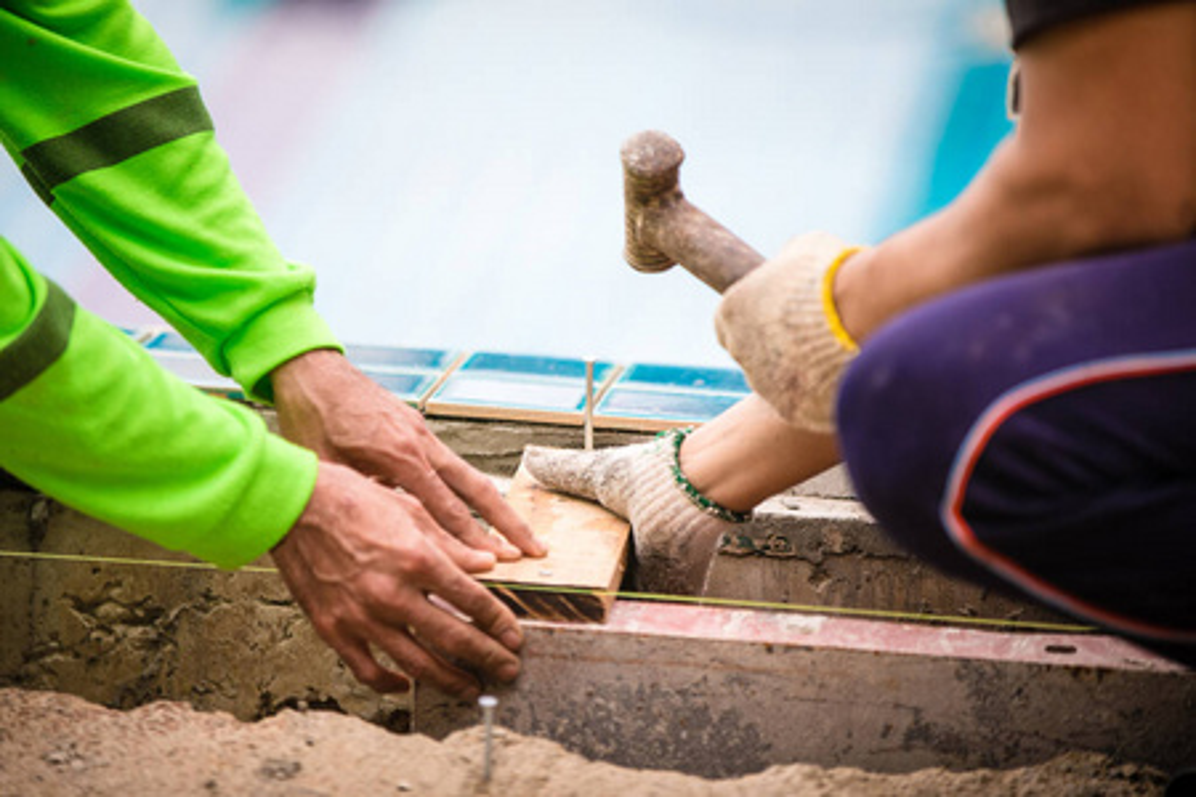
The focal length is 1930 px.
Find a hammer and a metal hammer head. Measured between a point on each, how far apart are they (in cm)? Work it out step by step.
Hammer: at (673, 219), depth ≈ 131.0 cm
Metal hammer head: at (649, 192), depth ≈ 131.2 cm
Gap in the image plane ≈ 2.4 cm
Depth gap = 131.2 - 131.0 = 0.2 cm
Distance = √(gap in the image plane² + depth gap²) = √(2.4² + 0.2²) = 2.4 cm
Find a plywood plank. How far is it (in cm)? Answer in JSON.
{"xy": [567, 556], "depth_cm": 131.6}
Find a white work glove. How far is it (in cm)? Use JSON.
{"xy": [644, 508], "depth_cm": 135.1}
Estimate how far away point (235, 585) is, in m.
1.539
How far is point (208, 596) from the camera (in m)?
1.538
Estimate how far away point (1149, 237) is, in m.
0.968
